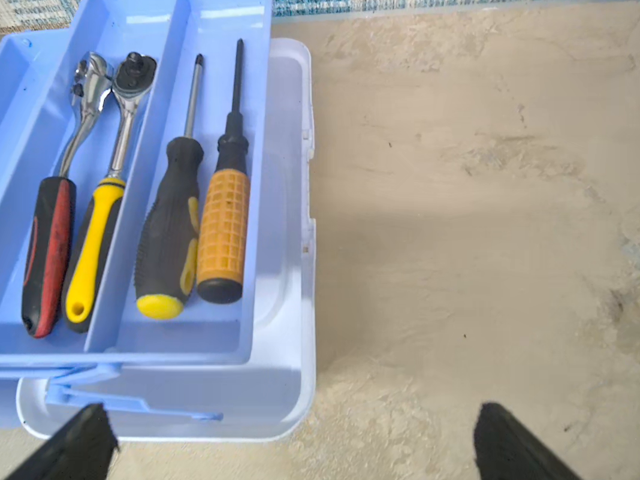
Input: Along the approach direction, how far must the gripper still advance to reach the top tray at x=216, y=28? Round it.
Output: Around 22 cm to go.
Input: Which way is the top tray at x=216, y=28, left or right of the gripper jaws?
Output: That's left.
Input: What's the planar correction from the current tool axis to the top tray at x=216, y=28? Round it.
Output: Shift 5 cm left and 6 cm up.
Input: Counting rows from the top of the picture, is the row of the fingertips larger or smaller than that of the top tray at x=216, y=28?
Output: The row number is larger for the fingertips.
